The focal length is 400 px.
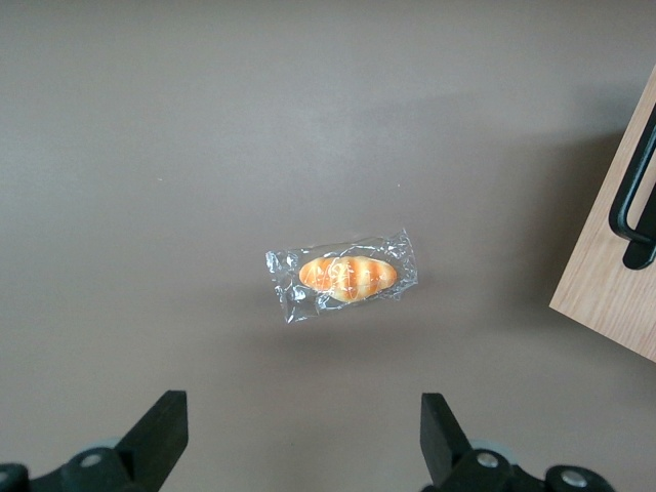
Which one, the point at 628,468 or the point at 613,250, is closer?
the point at 613,250

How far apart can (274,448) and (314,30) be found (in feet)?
1.953

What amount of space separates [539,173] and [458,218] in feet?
0.416

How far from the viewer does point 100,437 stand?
59.1cm

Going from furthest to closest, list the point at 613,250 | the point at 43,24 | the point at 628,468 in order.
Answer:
the point at 628,468
the point at 43,24
the point at 613,250

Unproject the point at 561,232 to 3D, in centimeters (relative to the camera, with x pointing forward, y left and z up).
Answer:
(55.6, -32.4, 2.7)

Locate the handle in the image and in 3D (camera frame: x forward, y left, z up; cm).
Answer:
(622, 203), at (30.6, -22.6, 3.7)

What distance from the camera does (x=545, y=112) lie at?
1.760 feet

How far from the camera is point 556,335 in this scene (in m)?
0.571

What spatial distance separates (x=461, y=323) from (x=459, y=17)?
414 millimetres

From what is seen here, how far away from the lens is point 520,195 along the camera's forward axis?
550mm

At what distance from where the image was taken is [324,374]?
578 mm

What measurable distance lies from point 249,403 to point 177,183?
332mm

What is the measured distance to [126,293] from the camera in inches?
22.32

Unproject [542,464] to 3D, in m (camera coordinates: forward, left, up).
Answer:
(0.591, -0.317, -0.320)

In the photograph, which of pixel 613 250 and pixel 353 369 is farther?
pixel 353 369

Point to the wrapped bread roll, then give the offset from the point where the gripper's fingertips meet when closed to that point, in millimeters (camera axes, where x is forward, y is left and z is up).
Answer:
(347, 278), offset (371, -35, 16)

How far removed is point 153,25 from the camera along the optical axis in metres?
0.523

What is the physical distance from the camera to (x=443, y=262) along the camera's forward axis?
1.839 ft
